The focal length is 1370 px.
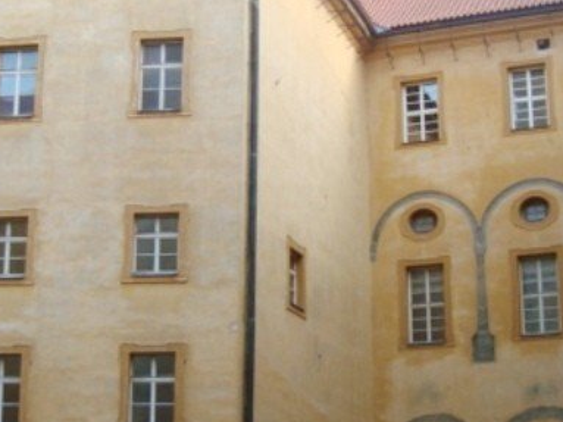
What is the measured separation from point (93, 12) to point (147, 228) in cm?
447

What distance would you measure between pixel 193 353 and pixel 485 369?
303 inches

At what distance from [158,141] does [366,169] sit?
7384mm

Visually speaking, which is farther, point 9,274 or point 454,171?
point 454,171

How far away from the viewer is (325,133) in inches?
1128

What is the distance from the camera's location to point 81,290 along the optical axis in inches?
954

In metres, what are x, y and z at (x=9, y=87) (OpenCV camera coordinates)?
(-5.16, -2.34, 25.80)

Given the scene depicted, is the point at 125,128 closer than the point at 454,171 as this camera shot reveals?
Yes

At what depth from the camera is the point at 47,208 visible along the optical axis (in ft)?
81.2

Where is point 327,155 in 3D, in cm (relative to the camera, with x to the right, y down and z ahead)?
(95, -117, 2867)

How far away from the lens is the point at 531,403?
92.0 ft

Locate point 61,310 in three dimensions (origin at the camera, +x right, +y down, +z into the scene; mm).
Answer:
(-3926, 1778, 24139)

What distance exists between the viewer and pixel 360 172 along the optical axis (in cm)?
3066

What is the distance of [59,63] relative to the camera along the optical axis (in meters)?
25.7

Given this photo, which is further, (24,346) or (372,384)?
(372,384)

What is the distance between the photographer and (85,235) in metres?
24.5

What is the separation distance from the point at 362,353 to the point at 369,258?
232cm

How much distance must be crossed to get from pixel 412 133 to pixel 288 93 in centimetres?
513

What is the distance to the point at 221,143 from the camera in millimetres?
24699

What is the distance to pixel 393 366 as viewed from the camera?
96.4 ft

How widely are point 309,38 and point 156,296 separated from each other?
7.35 metres
